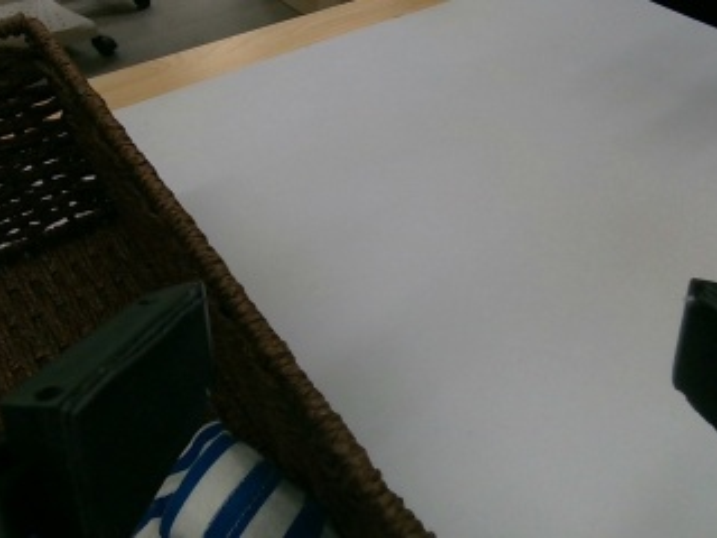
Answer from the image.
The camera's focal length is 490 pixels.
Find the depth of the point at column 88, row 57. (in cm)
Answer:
162.6 cm.
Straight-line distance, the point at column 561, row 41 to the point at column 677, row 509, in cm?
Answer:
44.1 cm.
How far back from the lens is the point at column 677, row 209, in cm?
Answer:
32.6 cm.
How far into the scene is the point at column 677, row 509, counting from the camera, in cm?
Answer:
20.5 cm.
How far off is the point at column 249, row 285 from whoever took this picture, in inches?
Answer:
11.2 in.
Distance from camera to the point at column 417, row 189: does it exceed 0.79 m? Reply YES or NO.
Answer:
NO.
